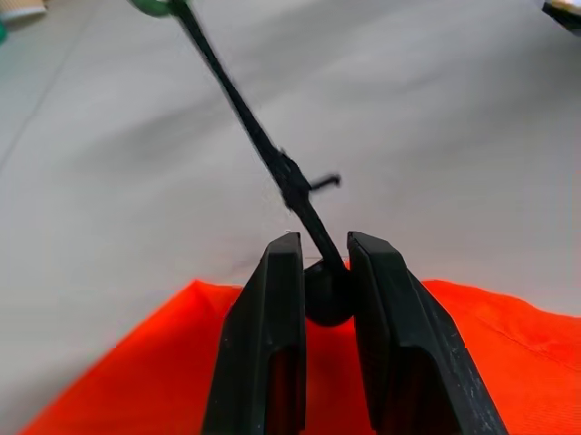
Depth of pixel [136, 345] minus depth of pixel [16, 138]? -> -119mm
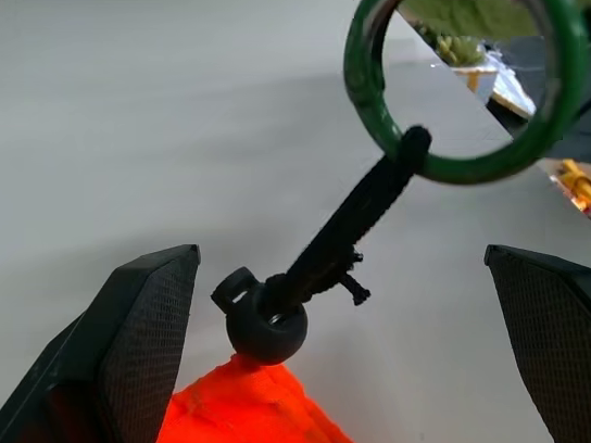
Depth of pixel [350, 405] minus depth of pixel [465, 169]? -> 48mm
